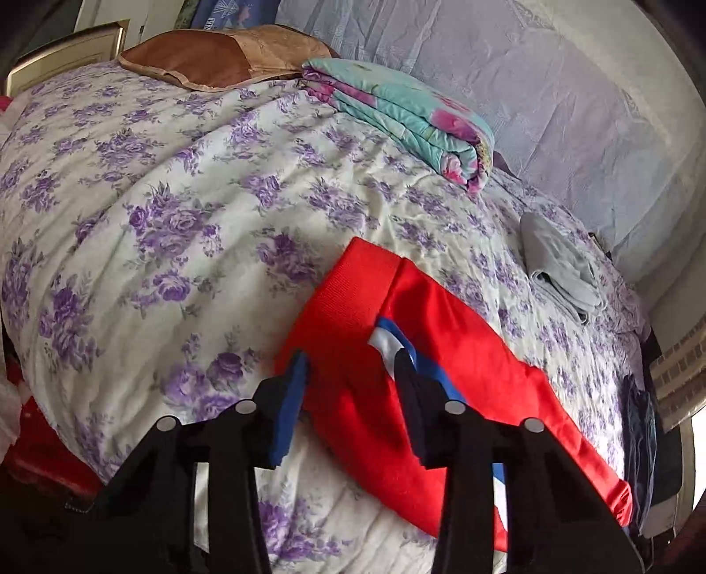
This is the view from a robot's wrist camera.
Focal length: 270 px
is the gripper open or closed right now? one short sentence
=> The gripper is open.
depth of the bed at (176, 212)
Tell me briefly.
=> I'd estimate 155 millimeters.
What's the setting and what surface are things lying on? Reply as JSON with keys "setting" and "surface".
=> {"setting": "bedroom", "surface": "bed with a white and purple floral sheet"}
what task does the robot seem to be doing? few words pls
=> folding or picking up clothing
